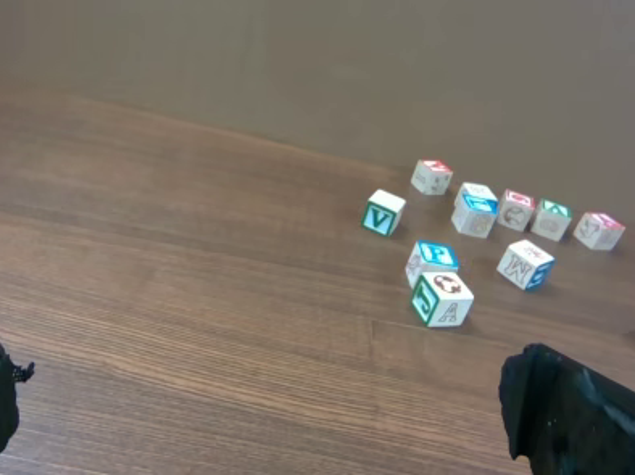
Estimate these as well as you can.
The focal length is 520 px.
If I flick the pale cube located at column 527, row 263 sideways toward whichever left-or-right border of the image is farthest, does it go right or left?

left

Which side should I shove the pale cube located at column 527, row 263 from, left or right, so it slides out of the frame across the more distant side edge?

right

